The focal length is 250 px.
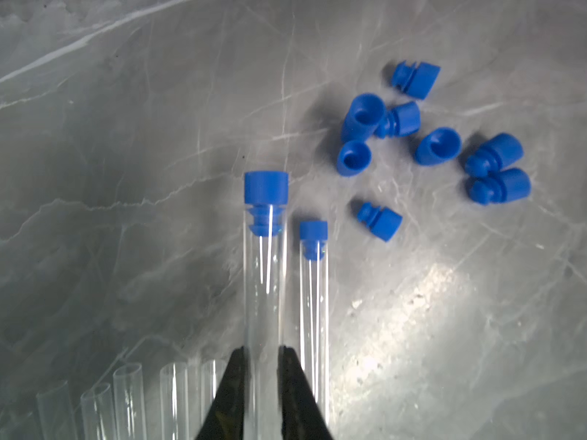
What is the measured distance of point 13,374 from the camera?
0.15m

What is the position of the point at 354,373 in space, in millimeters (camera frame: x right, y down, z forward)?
(34, 82, 144)

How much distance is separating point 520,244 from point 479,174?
0.04 meters

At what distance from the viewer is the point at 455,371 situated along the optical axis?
0.469 feet

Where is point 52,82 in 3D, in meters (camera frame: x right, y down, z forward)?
(-0.163, -0.087, 0.151)

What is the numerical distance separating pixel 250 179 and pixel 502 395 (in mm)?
171

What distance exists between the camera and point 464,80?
0.482 ft

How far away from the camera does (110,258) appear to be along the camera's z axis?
0.15 m

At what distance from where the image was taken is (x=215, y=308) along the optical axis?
146mm

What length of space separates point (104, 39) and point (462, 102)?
224 millimetres

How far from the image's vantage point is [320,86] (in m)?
0.15

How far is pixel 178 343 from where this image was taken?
145 millimetres

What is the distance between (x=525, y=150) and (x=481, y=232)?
0.05 meters

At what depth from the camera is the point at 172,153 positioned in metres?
0.15

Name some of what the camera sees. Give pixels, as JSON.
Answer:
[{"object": "stoppered test tube", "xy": [265, 289]}]
